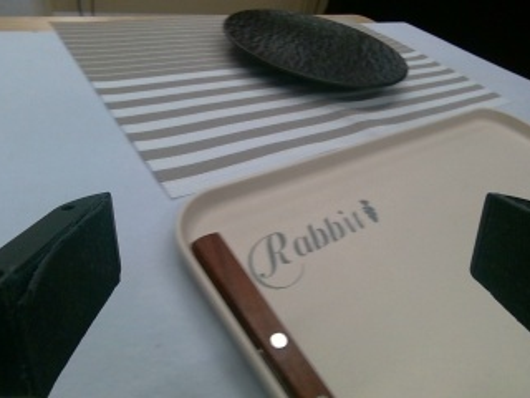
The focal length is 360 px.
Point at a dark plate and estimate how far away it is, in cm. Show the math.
Location: (307, 45)
Endpoints: (224, 22), (405, 74)
Span in the image = √((405 - 224)² + (74 - 22)²) = 188 px
True span ≈ 20.4 cm
Depth = focal length × true span / span in the image = 360 × 20.4 / 188 = 39.1 cm
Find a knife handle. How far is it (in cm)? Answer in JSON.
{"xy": [302, 382], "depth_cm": 13.4}
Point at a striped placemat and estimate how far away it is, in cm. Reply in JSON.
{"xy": [219, 118], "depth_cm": 28.5}
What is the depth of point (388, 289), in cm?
18.9
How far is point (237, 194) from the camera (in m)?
0.211
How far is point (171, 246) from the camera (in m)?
0.185
